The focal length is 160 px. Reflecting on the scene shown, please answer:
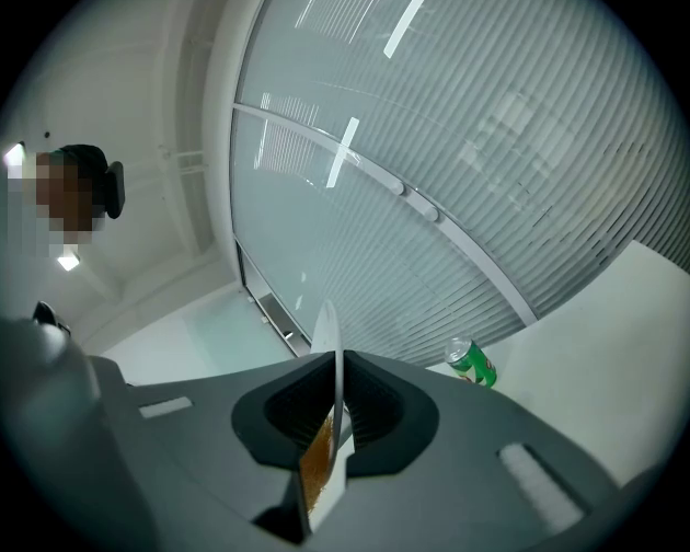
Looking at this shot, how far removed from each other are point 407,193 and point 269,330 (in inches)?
81.86

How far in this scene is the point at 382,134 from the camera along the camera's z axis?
322 millimetres

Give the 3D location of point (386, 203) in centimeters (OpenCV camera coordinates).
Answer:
(10.8, -19.1, 40.6)

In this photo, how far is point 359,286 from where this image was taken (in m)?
0.606

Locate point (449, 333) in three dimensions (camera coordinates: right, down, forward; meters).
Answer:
(0.315, 0.175, 0.440)

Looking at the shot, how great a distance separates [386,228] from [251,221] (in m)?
0.985

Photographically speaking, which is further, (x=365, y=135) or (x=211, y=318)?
(x=211, y=318)

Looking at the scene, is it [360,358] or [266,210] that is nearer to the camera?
[360,358]

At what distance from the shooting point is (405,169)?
335mm

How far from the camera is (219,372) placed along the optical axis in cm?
138.8

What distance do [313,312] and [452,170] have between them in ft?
2.915

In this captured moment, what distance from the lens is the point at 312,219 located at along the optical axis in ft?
2.029

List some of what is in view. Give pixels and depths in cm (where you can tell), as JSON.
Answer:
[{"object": "plate", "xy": [326, 330]}, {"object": "can", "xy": [472, 361], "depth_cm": 22.8}]

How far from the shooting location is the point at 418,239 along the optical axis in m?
0.394

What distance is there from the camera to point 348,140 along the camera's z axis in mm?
381

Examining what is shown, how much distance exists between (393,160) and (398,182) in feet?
0.210

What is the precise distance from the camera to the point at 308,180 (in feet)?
1.780

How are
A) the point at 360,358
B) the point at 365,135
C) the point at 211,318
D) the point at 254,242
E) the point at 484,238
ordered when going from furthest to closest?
1. the point at 211,318
2. the point at 254,242
3. the point at 365,135
4. the point at 484,238
5. the point at 360,358
